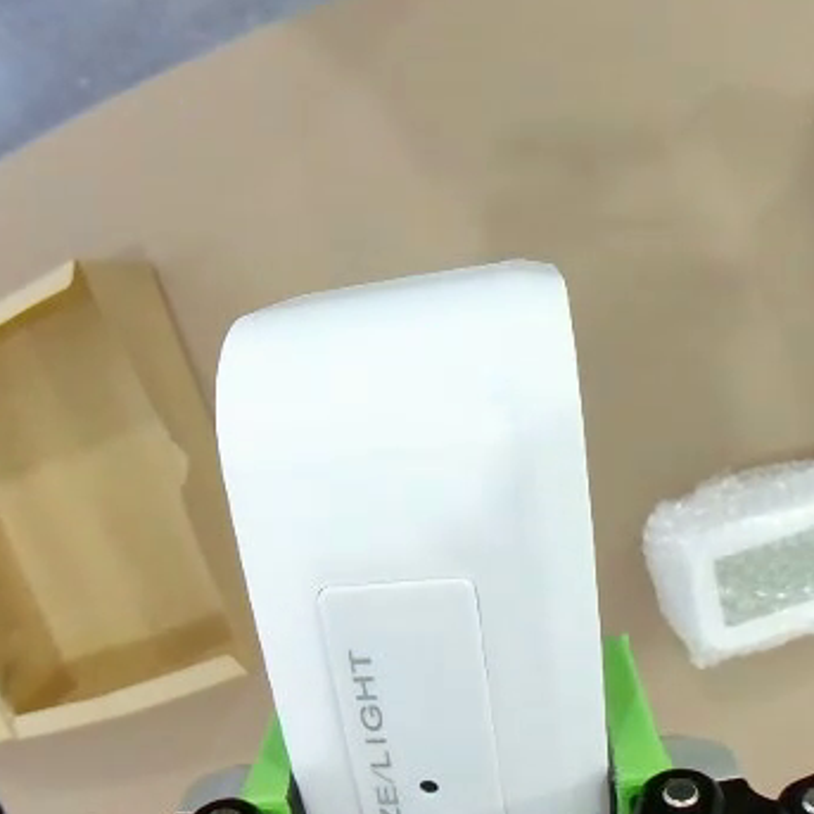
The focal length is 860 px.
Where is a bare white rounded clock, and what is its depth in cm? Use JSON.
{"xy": [397, 490], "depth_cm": 10.3}
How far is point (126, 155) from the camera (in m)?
0.500
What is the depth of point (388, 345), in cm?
10.1
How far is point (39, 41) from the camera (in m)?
1.420
